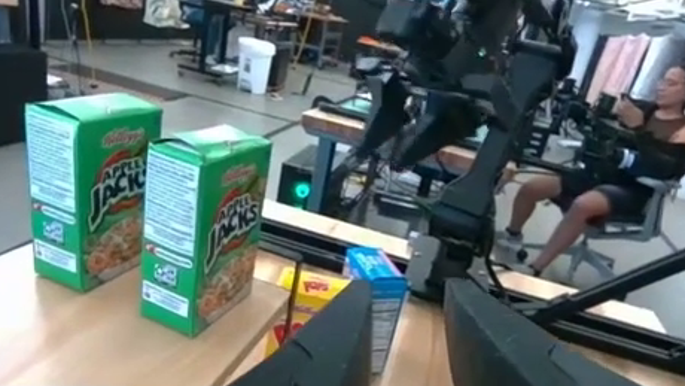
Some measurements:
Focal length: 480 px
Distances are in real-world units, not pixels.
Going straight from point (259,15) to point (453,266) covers 5.17 m.
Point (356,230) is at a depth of 0.88 m.
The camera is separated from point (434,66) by 0.44 m.
